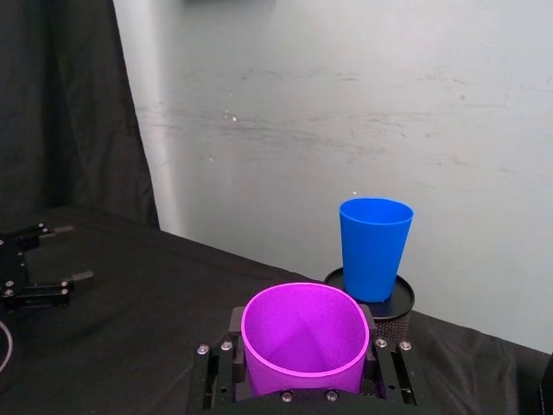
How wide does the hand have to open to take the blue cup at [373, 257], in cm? 5.1 cm.
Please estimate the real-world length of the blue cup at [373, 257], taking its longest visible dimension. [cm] 9.6 cm.
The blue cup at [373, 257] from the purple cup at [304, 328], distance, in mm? 140 mm.
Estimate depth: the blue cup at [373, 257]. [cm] 28.5 cm.
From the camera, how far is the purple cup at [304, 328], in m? 0.164 m.
